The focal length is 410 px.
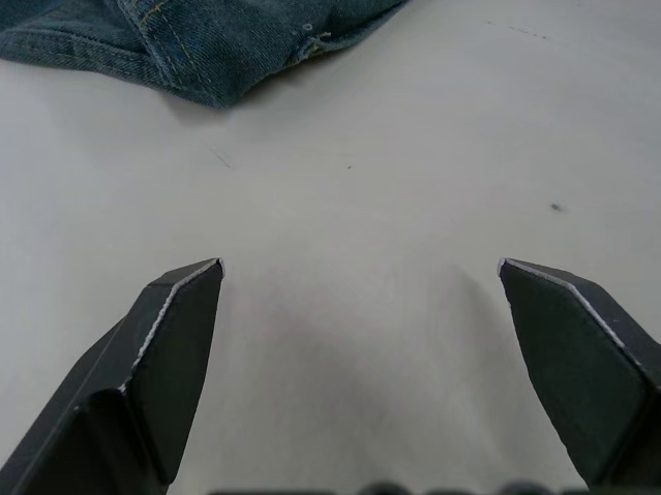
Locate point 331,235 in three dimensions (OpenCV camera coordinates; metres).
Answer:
(0.000, -0.004, 0.131)

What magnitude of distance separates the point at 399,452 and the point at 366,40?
0.18m

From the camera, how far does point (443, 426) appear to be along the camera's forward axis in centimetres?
9.8

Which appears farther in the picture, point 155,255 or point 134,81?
point 134,81

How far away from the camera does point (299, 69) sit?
18.3cm

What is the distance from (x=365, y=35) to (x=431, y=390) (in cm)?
16.1

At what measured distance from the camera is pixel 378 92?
0.17m

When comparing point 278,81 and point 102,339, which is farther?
point 278,81

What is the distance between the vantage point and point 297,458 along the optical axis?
9.6 cm

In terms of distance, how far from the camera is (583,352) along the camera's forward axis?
70mm

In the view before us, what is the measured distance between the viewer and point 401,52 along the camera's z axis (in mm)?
188

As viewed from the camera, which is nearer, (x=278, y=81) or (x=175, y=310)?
(x=175, y=310)

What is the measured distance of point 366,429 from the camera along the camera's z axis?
0.10 meters

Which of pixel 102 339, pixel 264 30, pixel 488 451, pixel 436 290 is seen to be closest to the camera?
pixel 102 339

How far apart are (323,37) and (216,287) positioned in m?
0.13

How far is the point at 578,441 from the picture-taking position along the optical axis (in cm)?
7.1

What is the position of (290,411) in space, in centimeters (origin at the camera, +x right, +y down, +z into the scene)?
(-1.0, 4.1, 10.2)

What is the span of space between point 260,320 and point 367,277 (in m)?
0.03

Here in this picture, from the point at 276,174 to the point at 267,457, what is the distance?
0.302 ft

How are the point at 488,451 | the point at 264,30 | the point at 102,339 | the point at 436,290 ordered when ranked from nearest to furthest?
the point at 102,339, the point at 488,451, the point at 436,290, the point at 264,30

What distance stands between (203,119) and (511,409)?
14.9 cm

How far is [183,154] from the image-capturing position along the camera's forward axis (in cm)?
15.5

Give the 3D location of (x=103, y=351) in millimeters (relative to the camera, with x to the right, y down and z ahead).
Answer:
(-35, 16, 63)
